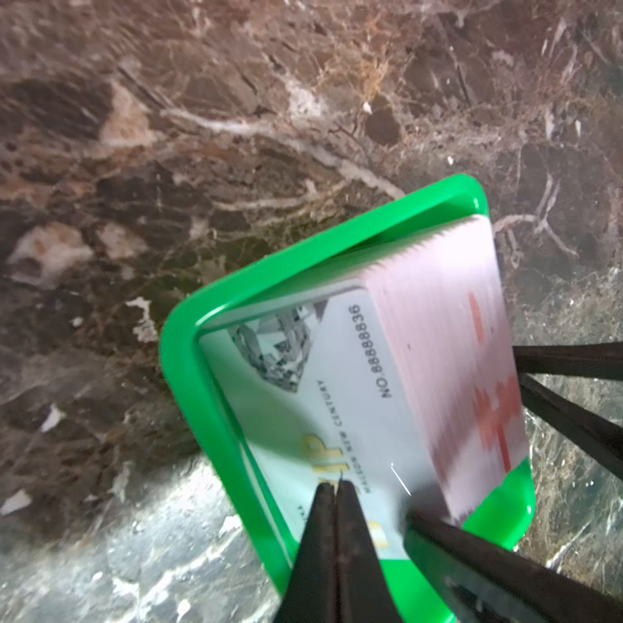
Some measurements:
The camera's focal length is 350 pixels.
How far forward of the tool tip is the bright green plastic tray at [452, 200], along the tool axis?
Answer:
Estimated 37 millimeters.
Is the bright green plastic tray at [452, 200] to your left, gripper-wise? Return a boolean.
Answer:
False
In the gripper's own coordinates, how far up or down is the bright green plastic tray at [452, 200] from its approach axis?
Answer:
Move the gripper 67 millimeters up.
